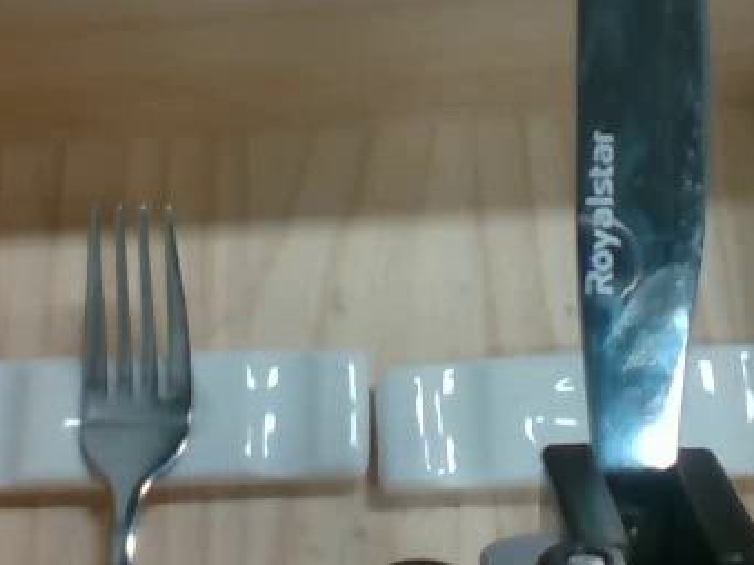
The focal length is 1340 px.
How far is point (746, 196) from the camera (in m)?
0.371
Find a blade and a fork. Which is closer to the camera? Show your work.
Blade: at (632, 145), depth ≈ 17.5 cm
Fork: at (134, 414), depth ≈ 34.1 cm
Compare the depths: 17.5 < 34.1
Closer: blade
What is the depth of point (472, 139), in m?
0.381
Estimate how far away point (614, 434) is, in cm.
17.6
